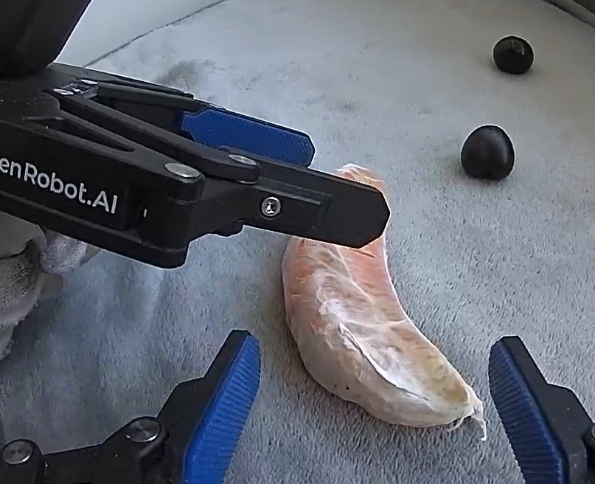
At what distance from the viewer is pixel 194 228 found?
0.294ft

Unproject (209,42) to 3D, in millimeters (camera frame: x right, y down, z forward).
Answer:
(-72, -150, 321)

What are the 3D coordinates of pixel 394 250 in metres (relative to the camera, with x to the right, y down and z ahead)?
(0.037, 0.003, 0.173)

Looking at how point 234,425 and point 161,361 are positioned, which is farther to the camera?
point 161,361

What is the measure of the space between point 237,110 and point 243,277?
11.6 cm

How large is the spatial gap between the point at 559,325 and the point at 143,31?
0.399 m

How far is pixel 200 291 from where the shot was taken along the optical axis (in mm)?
177

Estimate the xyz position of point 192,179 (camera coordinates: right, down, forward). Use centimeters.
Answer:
(-2.0, -1.1, 8.2)

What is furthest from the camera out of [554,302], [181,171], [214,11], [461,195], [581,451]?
[214,11]

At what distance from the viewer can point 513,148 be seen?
0.593ft

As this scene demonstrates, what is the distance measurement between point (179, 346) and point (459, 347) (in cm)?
10.0

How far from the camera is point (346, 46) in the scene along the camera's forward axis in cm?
28.1

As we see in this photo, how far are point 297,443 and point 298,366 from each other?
0.027m

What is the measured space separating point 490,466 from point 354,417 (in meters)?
0.045

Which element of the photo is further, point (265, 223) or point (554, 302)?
point (554, 302)

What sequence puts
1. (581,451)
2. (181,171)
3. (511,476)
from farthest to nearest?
(511,476) → (181,171) → (581,451)

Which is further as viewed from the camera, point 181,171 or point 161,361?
point 161,361

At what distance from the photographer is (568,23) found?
266 millimetres

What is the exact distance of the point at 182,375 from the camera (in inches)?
6.11

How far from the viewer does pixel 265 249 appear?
7.23 inches

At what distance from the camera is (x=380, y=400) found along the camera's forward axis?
0.125 m

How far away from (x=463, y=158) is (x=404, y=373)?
0.105 meters

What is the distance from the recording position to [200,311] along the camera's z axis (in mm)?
171
